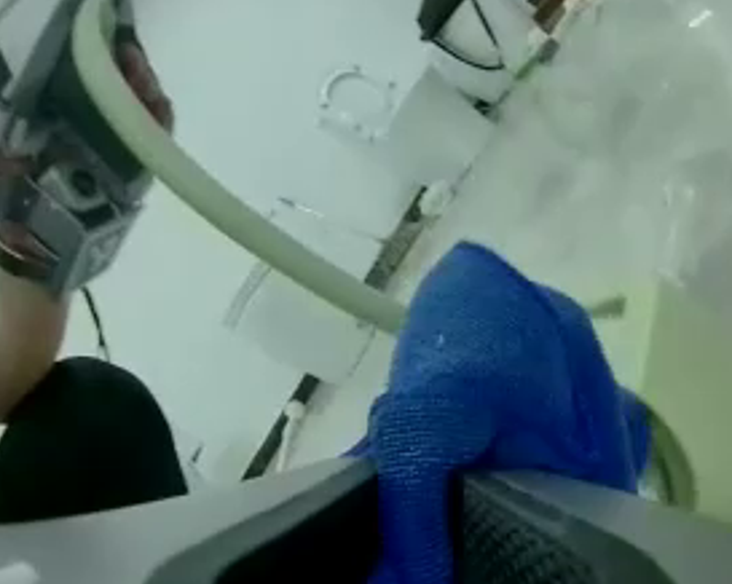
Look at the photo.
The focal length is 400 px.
Question: Checking: how far is the spot at pixel (245,175) from my camera right now?
Answer: 224 cm

Question: For the log: distance between the spot at pixel (374,100) and the spot at pixel (245,175)?
Answer: 87 cm

Question: Can you measure the spot at pixel (416,6) to the spot at pixel (711,41)?
Answer: 263 cm

Question: How far is the spot at pixel (556,231) to the spot at pixel (371,17)?
Answer: 253 cm

Question: Give the depth of the spot at pixel (556,231) relative to the camera.
Answer: 52 cm

Question: Is the spot at pixel (374,100) more in the foreground than the spot at pixel (371,17)?
Answer: Yes

Question: 400 cm — is the spot at pixel (403,282) closer than that to the camera?
Answer: Yes

